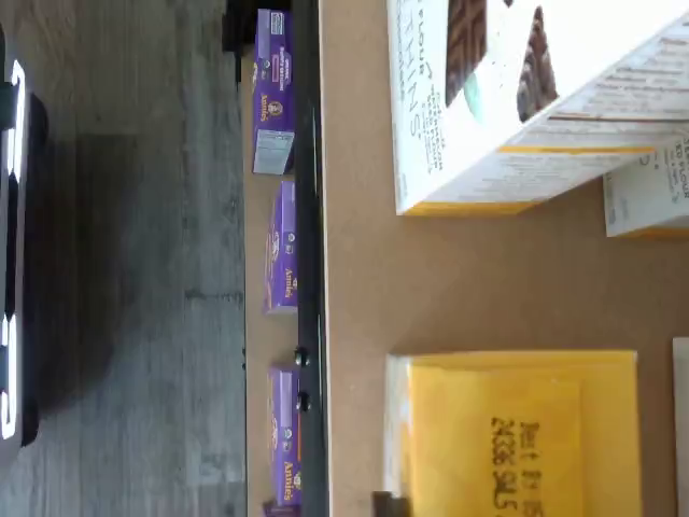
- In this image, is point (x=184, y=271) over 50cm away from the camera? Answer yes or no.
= Yes.
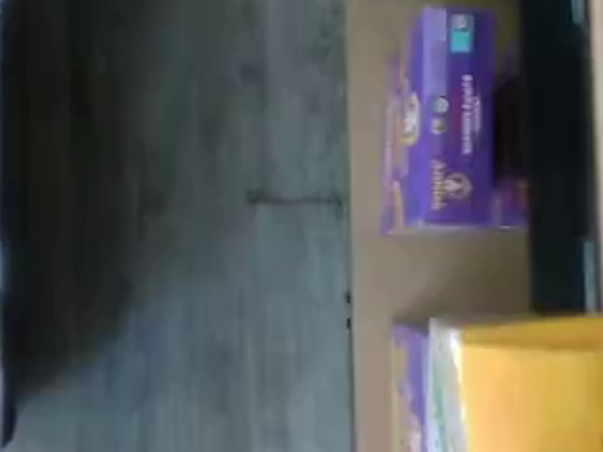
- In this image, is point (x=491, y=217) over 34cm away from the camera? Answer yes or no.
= Yes.
